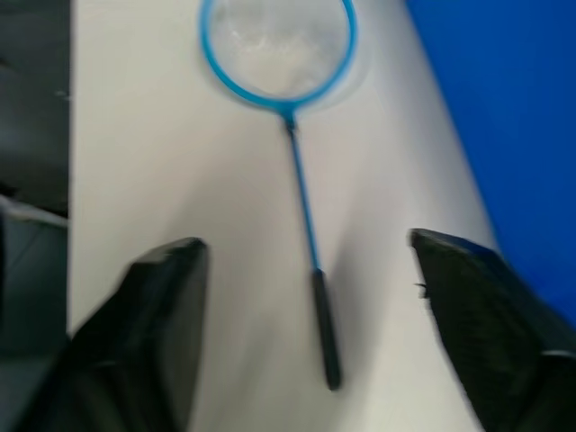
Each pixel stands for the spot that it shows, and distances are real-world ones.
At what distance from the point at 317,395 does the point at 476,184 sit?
0.12 meters

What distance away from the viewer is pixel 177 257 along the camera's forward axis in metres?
0.08

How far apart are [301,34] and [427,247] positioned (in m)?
0.14

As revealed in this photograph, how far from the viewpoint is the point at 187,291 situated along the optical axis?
2.87 inches

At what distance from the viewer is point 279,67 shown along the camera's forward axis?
0.19m

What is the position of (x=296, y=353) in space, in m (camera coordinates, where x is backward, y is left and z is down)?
(-0.141, -0.003, 0.056)

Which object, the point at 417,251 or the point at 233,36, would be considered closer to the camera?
the point at 417,251

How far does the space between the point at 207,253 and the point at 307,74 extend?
12.5 cm

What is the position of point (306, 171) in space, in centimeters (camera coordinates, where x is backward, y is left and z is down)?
(-16.8, -0.9, -2.0)

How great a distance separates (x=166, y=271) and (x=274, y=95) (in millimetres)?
134

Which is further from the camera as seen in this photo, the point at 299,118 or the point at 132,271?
the point at 299,118

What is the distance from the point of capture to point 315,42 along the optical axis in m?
0.19

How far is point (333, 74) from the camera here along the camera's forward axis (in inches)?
7.17

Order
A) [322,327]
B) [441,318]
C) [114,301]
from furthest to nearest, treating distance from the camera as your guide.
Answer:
[322,327]
[441,318]
[114,301]

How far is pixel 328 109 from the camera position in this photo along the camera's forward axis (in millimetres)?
178

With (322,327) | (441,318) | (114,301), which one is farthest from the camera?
(322,327)

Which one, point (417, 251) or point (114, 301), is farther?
point (417, 251)

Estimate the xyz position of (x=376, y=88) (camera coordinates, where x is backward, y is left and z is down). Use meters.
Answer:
(-0.184, -0.046, -0.065)

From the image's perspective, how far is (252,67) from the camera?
18.7 cm

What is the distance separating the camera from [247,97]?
17.3cm

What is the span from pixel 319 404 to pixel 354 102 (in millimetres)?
140

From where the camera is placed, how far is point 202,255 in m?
0.09

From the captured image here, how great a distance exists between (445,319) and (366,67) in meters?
0.15
